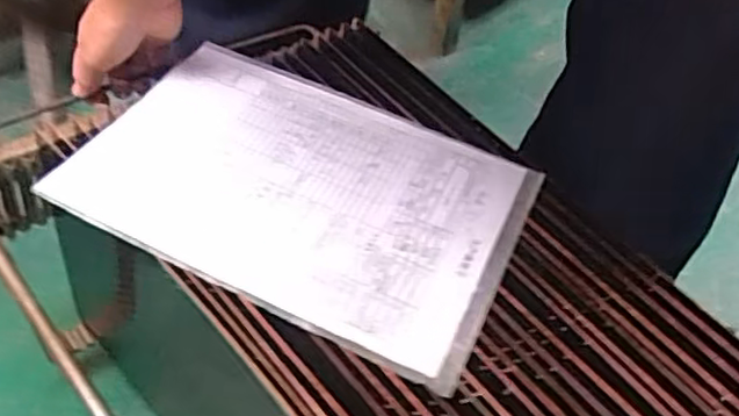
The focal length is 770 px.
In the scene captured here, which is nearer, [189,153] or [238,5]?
[189,153]

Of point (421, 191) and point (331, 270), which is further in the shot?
point (421, 191)

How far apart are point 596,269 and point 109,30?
0.401 metres

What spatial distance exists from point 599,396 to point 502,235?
0.447 ft

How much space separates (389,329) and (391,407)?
0.181ft

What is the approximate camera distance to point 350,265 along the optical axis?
21.02 inches

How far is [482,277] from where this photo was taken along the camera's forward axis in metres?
0.538

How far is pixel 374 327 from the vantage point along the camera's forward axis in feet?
1.637

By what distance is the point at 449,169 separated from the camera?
1.975 feet

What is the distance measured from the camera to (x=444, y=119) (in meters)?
0.647

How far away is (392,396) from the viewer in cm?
46.7

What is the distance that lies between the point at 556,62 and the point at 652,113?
26.82 inches

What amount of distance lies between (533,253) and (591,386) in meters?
0.108

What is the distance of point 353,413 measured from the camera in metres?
0.457

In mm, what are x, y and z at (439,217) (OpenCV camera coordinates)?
(52, 7, 573)

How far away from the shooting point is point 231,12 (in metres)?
0.719

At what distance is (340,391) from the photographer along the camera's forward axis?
465 mm

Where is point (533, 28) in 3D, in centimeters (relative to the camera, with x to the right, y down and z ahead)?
(24.9, -27.3, 116.8)

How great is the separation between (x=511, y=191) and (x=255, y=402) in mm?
326

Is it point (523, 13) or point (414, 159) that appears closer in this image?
point (414, 159)

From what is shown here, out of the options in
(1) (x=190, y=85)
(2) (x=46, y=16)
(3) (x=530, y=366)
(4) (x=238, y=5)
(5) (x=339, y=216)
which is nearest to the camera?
(3) (x=530, y=366)

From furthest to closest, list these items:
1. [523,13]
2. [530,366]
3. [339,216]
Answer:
[523,13]
[339,216]
[530,366]

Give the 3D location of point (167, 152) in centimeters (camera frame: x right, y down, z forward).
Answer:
(-15.0, -4.1, 57.7)
